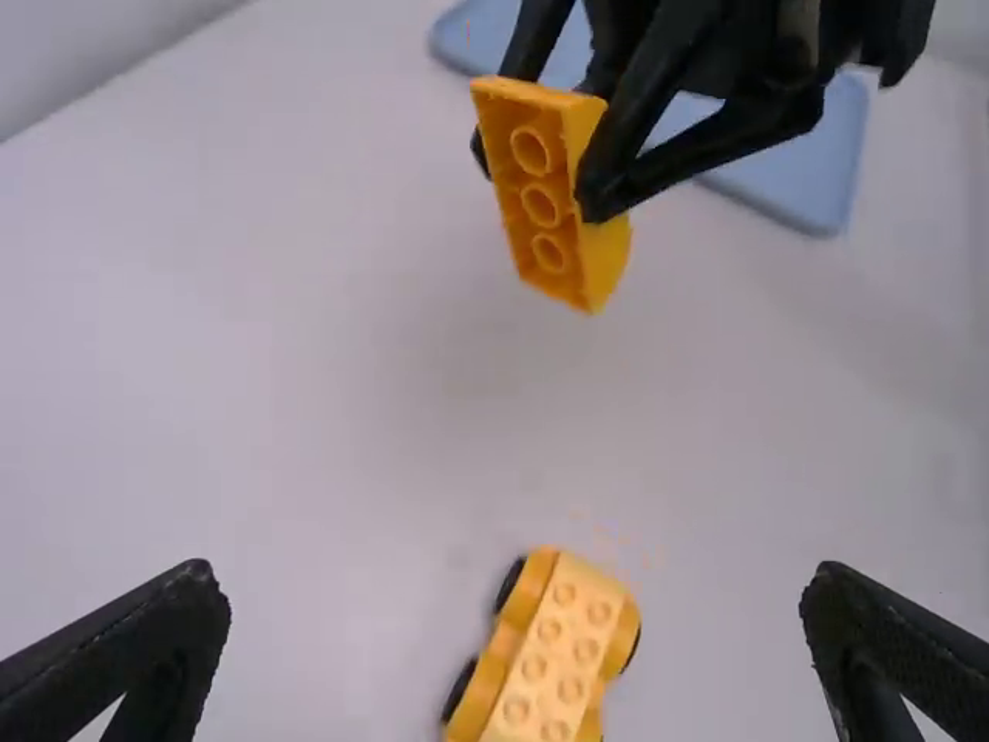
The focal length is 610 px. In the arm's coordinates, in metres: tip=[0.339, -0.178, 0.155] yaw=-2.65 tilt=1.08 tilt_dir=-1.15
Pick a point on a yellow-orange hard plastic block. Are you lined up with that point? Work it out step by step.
Yellow-orange hard plastic block: pixel (536, 127)
Spot straight below the gripper: (445, 720)
Error right in the image: about 0.003 m
Error up in the image: about 0.093 m
Image right, in the arm's axes = (cos(yaw), sin(yaw)) = (cos(-2.65), sin(-2.65)) = (-0.882, -0.472)
Image up, in the arm's axes = (-sin(yaw), cos(yaw)) = (0.472, -0.882)
Move = error right * image right + error up * image up = 0.003 * (-0.882, -0.472) + 0.093 * (0.472, -0.882) = (0.041, -0.083) m
Goal = tip + move = (0.339, -0.178) + (0.041, -0.083) = (0.380, -0.261) m
Length of the move = sqrt(0.041^2 + (-0.083)^2) = 0.093 m
Lined up (within 0.02 m)? 0.093 >= 0.02, so no
